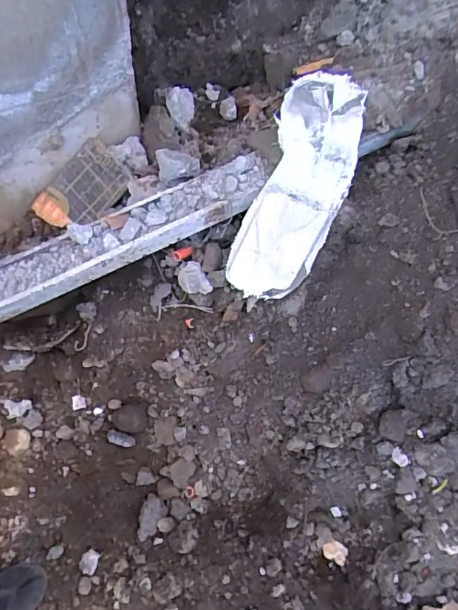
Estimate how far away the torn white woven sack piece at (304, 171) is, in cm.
78.2
